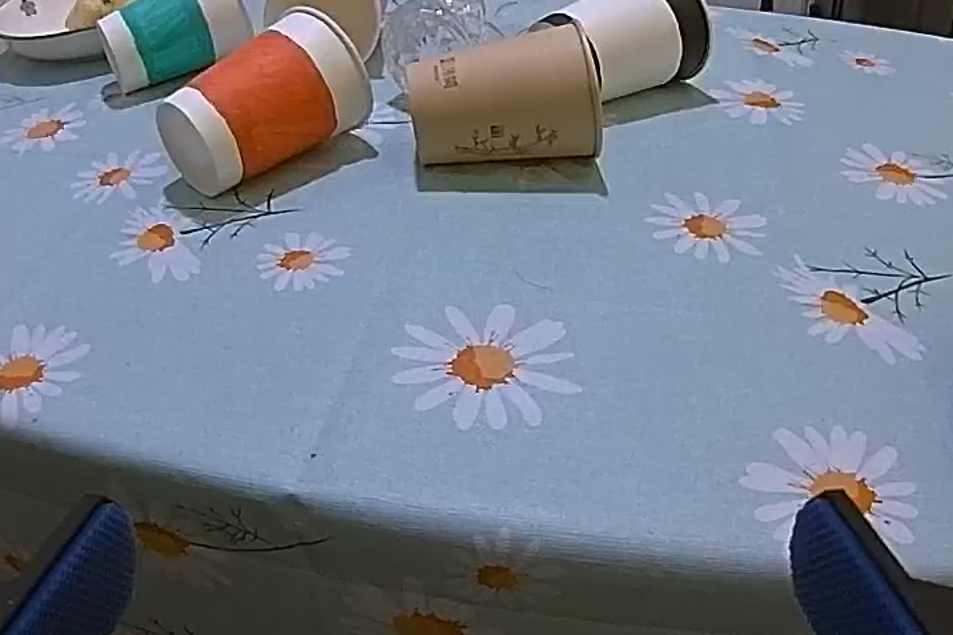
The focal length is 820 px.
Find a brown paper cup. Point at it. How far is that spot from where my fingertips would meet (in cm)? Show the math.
Where the fingertips would meet: pixel (463, 504), depth ≈ 12.9 cm
Brown paper cup: pixel (507, 100), depth ≈ 37.1 cm
Ahead = object depth - fingertip depth = 37.1 - 12.9 = 24.2 cm
Right of the fingertips ≈ 2.2 cm
Down from the fingertips ≈ -11.9 cm
Total distance = √(ahead² + right² + down²) = √(24.2² + 2.2² + (-11.9)²) = 27.1 cm
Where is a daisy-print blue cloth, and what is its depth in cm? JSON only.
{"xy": [463, 461], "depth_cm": 25.9}
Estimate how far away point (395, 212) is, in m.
0.38
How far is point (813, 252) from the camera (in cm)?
34.1
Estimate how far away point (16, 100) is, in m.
0.52
